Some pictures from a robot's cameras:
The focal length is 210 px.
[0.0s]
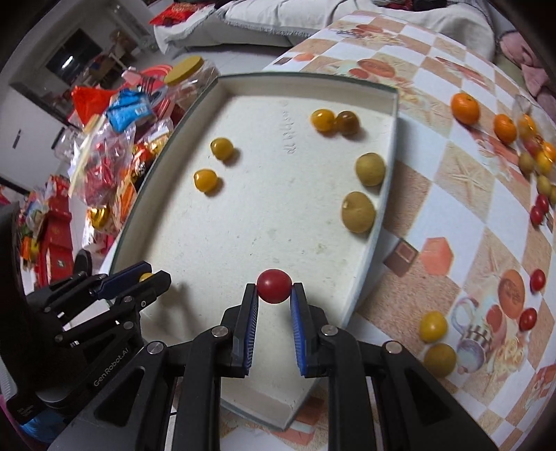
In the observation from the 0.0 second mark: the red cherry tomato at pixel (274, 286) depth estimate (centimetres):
11.5
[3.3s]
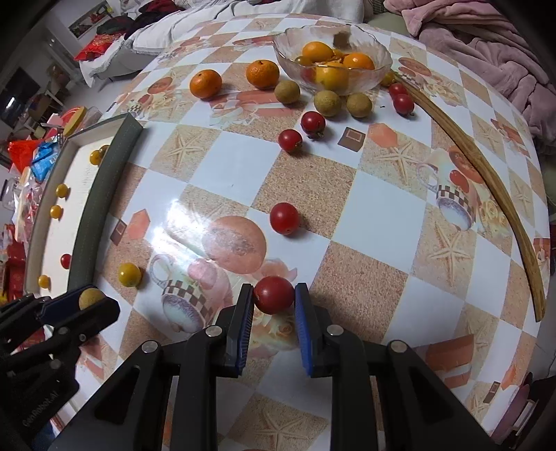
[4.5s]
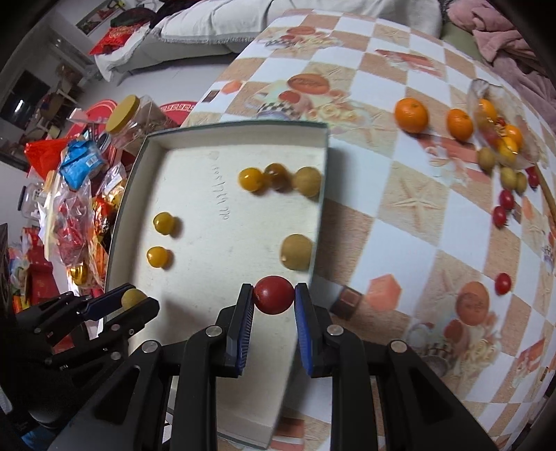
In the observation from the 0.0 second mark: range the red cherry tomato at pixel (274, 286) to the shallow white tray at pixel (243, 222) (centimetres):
7.8
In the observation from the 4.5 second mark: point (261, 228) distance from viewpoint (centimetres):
18.6
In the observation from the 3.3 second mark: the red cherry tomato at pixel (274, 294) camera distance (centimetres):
11.2
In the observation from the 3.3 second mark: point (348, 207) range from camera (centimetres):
15.3
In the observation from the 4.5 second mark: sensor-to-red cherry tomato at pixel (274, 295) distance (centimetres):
11.3
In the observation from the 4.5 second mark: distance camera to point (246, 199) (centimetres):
19.4
